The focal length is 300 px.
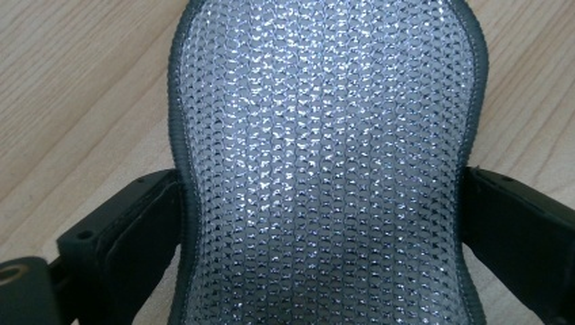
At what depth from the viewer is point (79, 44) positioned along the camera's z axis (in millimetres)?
107

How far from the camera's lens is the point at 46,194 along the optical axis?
0.106 m

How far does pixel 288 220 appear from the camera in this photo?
7.7cm

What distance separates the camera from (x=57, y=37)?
0.353 feet

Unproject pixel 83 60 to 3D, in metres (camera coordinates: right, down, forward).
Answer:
(-0.075, -0.038, 0.107)

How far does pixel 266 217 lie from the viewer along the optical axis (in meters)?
0.077

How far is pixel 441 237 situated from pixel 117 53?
123mm

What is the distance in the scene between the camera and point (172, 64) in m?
0.080

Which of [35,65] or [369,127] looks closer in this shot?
[369,127]

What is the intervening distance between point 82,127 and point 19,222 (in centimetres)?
4.1

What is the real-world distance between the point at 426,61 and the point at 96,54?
0.365ft

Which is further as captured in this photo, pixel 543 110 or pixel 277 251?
pixel 543 110

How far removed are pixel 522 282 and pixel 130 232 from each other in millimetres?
91

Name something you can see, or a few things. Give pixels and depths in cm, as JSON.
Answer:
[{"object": "insole", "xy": [324, 168], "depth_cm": 7.7}]

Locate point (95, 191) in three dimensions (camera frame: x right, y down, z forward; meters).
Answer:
(-0.069, 0.010, 0.105)

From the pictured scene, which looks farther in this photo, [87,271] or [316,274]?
[316,274]

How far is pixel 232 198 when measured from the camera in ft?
0.254

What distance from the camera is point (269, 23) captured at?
0.078 metres
